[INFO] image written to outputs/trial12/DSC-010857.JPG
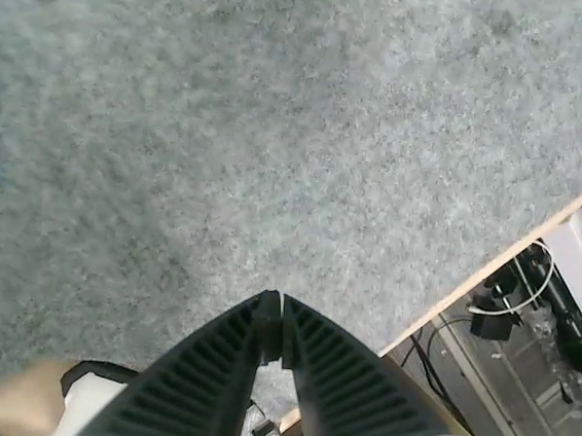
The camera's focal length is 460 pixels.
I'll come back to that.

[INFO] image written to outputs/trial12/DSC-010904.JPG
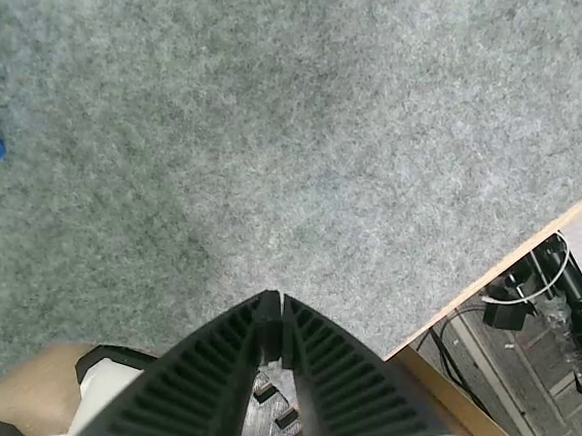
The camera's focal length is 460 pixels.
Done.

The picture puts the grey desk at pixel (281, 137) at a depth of 198 mm.
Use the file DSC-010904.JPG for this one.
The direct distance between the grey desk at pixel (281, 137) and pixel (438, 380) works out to 258 mm.
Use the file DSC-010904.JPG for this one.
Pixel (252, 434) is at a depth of 216 mm.
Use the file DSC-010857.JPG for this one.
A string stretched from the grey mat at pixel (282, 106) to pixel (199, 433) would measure 156 mm.
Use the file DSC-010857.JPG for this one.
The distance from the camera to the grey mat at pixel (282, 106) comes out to 211 mm.
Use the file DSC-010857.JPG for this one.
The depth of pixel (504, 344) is 1021 mm.
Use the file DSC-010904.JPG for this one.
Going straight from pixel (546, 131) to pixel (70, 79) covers 211 mm.
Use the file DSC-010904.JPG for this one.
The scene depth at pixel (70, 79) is 181 mm.
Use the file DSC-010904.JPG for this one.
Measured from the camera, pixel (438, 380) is 358 mm away.
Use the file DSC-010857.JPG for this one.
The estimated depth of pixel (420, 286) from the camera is 237 mm.
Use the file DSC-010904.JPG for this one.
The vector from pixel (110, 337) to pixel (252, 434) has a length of 79 mm.
